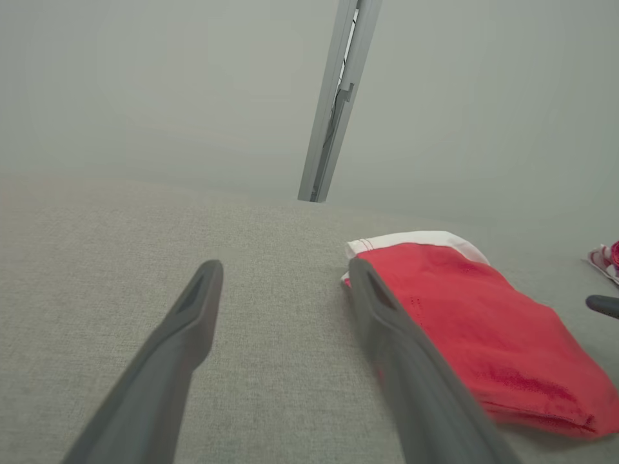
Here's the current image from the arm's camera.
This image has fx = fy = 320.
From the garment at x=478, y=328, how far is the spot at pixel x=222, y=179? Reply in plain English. The distance of the garment at x=478, y=328 from the spot at pixel x=222, y=179 is about 58.1cm.
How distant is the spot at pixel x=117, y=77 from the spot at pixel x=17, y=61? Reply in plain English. The distance from the spot at pixel x=17, y=61 to the spot at pixel x=117, y=77 is 17.4cm.
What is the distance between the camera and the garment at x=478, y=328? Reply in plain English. From the lens, the garment at x=478, y=328 is about 20.5cm away.
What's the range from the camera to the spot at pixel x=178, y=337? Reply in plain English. The camera's distance to the spot at pixel x=178, y=337 comes out to 7.2cm.
